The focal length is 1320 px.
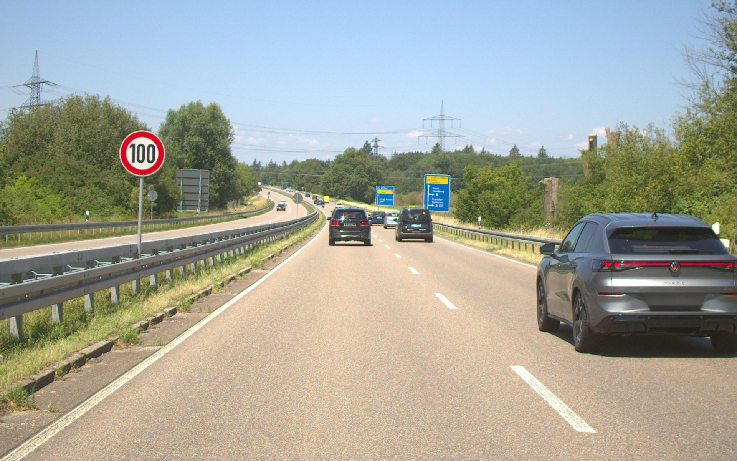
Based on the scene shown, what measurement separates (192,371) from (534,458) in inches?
204

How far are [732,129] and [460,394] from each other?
124ft

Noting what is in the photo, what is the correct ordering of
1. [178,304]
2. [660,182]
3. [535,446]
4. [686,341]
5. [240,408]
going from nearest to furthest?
1. [535,446]
2. [240,408]
3. [686,341]
4. [178,304]
5. [660,182]

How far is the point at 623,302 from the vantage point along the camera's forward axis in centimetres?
1288

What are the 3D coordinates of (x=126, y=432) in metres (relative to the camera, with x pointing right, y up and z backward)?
(-1.64, -1.41, -9.00)

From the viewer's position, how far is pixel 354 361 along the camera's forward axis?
1345cm

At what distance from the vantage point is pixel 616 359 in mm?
13204

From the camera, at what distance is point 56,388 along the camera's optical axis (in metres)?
11.0

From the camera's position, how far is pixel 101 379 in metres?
11.8

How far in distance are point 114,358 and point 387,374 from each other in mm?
3011

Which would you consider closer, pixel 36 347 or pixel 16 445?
pixel 16 445

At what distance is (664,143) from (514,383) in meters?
36.1

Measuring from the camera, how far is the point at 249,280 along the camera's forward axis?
93.4 ft

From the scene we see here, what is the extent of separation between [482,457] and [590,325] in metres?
6.65

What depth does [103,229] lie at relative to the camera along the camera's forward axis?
77.4m

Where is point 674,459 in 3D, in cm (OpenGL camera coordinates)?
(190, -143, -811)

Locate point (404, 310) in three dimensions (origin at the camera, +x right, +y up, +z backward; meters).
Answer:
(0.59, -1.29, -20.23)

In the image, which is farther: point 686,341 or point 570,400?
point 686,341

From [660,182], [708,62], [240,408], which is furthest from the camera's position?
[660,182]

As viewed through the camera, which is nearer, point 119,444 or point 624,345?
point 119,444

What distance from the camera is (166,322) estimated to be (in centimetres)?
1744

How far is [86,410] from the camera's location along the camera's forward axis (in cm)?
1007

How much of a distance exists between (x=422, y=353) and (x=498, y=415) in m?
4.25
